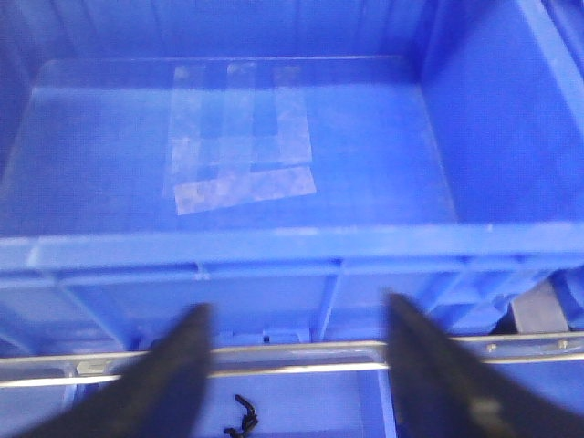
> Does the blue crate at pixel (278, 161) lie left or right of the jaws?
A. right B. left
B.
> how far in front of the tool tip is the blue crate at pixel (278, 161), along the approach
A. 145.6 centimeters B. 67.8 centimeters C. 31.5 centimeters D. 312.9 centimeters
C.
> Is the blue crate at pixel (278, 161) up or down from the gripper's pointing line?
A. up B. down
B.
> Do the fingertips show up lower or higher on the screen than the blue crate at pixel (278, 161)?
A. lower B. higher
A.
